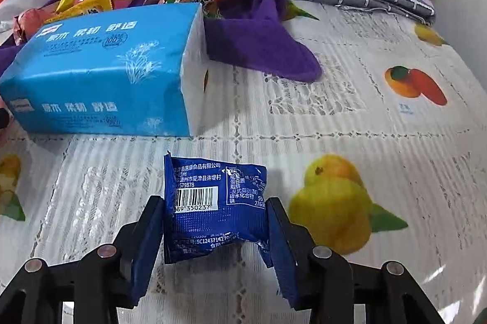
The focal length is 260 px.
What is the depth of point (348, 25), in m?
0.256
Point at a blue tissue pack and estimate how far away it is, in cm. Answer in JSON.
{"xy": [130, 70], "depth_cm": 12.9}
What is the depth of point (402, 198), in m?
0.128
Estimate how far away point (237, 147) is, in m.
0.162
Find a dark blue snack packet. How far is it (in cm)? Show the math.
Position in the image: (215, 202)
Endpoints: (165, 209), (265, 210)
Size in the image = sqrt((265 - 165)^2 + (210 - 209)^2) = 100 px
Actual size: about 4.5 cm
Distance from the camera = focal length * actual size / size in the image = 260 * 4.5 / 100 = 11.7 cm
